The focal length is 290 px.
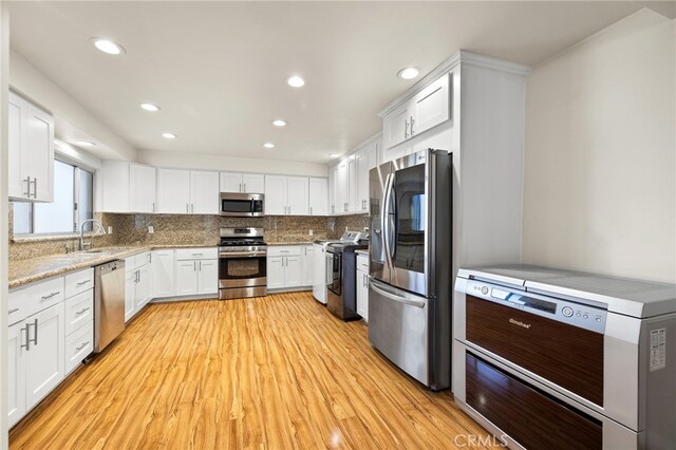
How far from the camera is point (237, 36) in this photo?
1822 millimetres

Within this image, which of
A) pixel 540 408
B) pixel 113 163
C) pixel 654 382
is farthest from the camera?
pixel 113 163

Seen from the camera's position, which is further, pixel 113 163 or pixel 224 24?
pixel 113 163

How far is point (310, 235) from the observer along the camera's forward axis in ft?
19.3

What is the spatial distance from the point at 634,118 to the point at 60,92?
166 inches

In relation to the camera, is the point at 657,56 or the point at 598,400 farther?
the point at 657,56

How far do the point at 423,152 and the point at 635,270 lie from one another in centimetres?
139

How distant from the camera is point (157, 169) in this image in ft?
15.4

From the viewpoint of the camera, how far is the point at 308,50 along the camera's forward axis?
197cm

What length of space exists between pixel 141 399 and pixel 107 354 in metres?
1.09

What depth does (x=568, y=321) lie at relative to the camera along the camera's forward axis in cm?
129

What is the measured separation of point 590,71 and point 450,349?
2066 millimetres

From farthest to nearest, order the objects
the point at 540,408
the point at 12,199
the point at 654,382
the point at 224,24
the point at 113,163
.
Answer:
the point at 113,163, the point at 12,199, the point at 224,24, the point at 540,408, the point at 654,382

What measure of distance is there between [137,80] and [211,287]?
333cm

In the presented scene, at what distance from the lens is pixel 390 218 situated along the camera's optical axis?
7.96 ft

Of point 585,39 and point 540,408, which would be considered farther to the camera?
point 585,39

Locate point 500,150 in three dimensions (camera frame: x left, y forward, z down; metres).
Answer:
(-1.22, 2.17, -0.56)

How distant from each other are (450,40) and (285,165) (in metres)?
4.01

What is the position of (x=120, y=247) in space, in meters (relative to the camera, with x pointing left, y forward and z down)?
(3.02, 4.02, 0.32)

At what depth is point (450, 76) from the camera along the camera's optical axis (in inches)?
82.3

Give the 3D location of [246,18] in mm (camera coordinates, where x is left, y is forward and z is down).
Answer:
(527, 1665, -1191)

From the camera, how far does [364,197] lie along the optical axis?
4.16m

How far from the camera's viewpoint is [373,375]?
7.83ft
